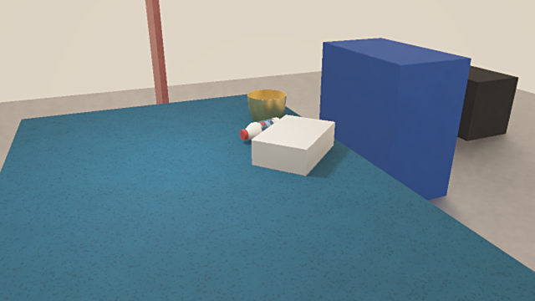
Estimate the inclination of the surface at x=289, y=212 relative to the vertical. 90 degrees
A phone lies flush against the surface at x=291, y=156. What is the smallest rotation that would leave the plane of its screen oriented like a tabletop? 90 degrees
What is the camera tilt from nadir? 67 degrees
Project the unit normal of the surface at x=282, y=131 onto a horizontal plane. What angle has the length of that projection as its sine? 0 degrees
